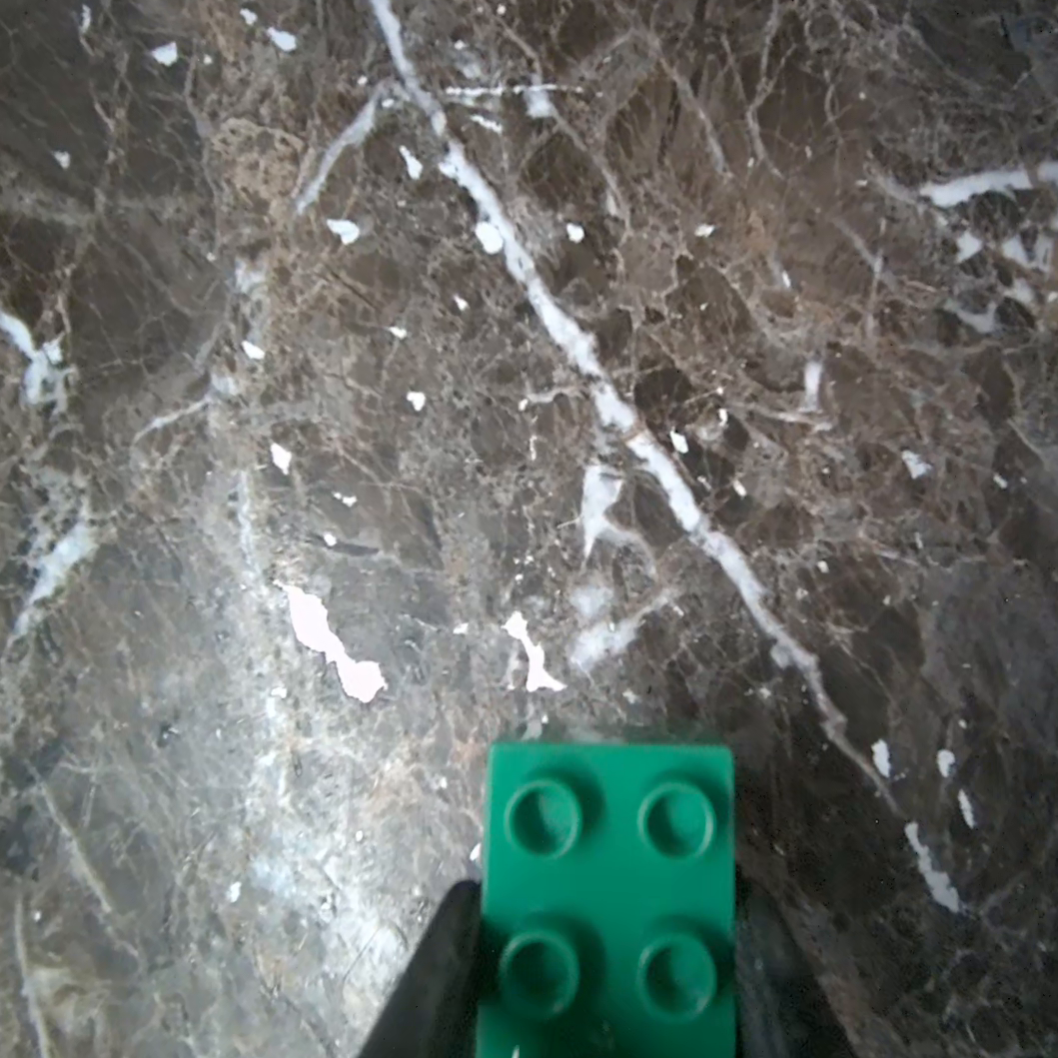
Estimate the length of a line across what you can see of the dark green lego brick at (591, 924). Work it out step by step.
True size ≈ 3.0 cm
Edges: (484, 924), (733, 924)
Size in pixels = 733 - 484 = 249 px
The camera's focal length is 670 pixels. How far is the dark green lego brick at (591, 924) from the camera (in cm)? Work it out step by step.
Depth = focal length · true size / size in pixels = 670 · 3.0 / 249 = 8.1 cm
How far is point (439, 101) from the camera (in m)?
0.169
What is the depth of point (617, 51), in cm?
17.0
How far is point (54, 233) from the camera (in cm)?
16.7
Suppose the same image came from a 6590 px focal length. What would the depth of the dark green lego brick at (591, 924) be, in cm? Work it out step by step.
Depth = focal length · true size / size in pixels = 6590 · 3.0 / 249 = 79.4 cm
